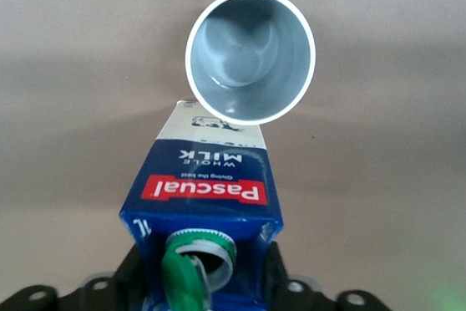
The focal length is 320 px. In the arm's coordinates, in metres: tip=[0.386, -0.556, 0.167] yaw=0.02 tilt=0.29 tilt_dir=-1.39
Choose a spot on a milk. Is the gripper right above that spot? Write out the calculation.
Milk: at (207, 192)
Where the gripper would land: (206, 268)
Error right in the picture ≈ 0.002 m
Error up in the picture ≈ 0.046 m
Picture right, in the arm's axes = (cos(yaw), sin(yaw)) = (cos(0.02), sin(0.02)) = (1.000, 0.020)
Picture up, in the arm's axes = (-sin(yaw), cos(yaw)) = (-0.020, 1.000)
Move = error right × picture right + error up × picture up = 0.002 × (1.000, 0.020) + 0.046 × (-0.020, 1.000) = (0.001, 0.046) m
Target = tip + move = (0.386, -0.556) + (0.001, 0.046) = (0.387, -0.510) m
Distance to move = √(0.001² + 0.046²) = 0.046 m
Lined up (within 0.02 m)? 0.046 ≥ 0.02, so no
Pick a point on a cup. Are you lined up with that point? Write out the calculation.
Cup: at (250, 56)
Where the gripper would land: (206, 268)
Error right in the picture ≈ 0.041 m
Error up in the picture ≈ 0.087 m
Picture right, in the arm's axes = (cos(yaw), sin(yaw)) = (cos(0.02), sin(0.02)) = (1.000, 0.020)
Picture up, in the arm's axes = (-sin(yaw), cos(yaw)) = (-0.020, 1.000)
Move = error right × picture right + error up × picture up = 0.041 × (1.000, 0.020) + 0.087 × (-0.020, 1.000) = (0.039, 0.088) m
Target = tip + move = (0.386, -0.556) + (0.039, 0.088) = (0.425, -0.468) m
Distance to move = √(0.039² + 0.088²) = 0.096 m
Lined up (within 0.02 m)? 0.096 ≥ 0.02, so no
